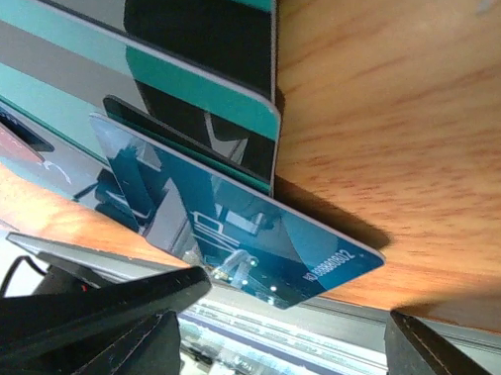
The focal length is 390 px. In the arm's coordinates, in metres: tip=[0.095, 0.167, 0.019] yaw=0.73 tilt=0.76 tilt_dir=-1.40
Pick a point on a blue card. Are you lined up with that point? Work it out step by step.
Blue card: pixel (255, 244)
Where the gripper would land, going straight down: (300, 292)
Offset right in the image ≈ -0.010 m
Offset up in the image ≈ 0.021 m
Image right, in the arm's axes = (cos(yaw), sin(yaw)) = (cos(0.73), sin(0.73)) = (0.745, 0.667)
Image up, in the arm's axes = (-sin(yaw), cos(yaw)) = (-0.667, 0.745)
Move = offset right * image right + offset up * image up = -0.010 * (0.745, 0.667) + 0.021 * (-0.667, 0.745) = (-0.021, 0.009) m
New position = tip + move = (0.095, 0.167) + (-0.021, 0.009) = (0.074, 0.176) m
Distance to move = sqrt((-0.021)^2 + 0.009^2) = 0.023 m
Lined up (within 0.02 m)? 0.023 >= 0.02, so no
